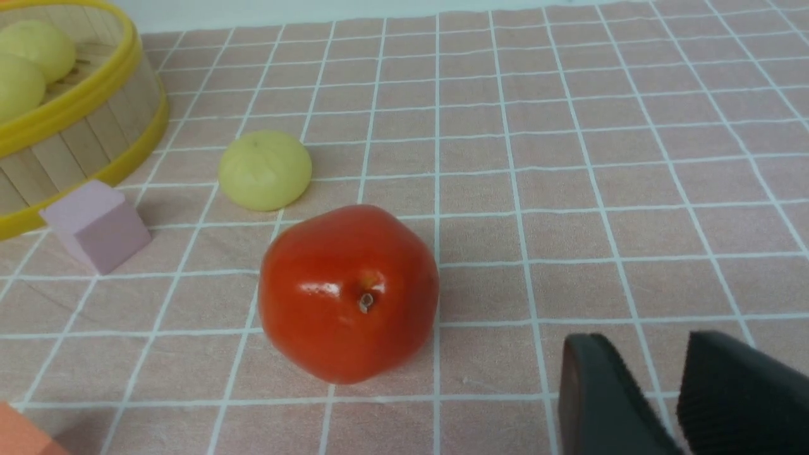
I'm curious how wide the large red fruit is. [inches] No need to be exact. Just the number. 3
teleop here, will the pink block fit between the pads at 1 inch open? No.
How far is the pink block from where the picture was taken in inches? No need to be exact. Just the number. 12
